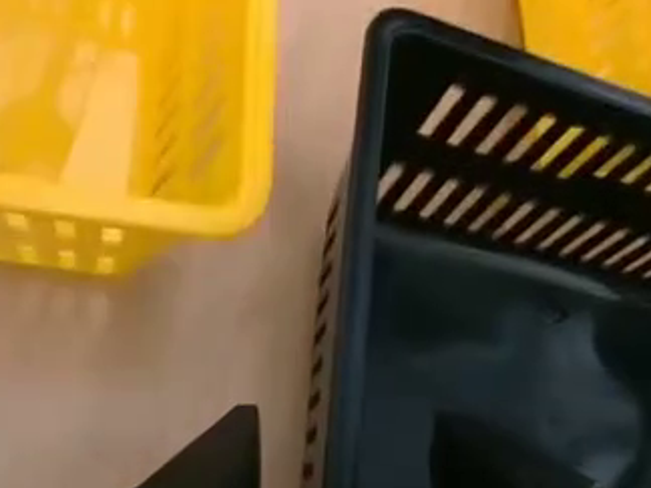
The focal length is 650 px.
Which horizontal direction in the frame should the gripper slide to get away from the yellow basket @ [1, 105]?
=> right
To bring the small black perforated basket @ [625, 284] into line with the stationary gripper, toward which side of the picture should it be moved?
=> left
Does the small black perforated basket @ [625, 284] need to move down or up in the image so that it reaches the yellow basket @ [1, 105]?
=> up
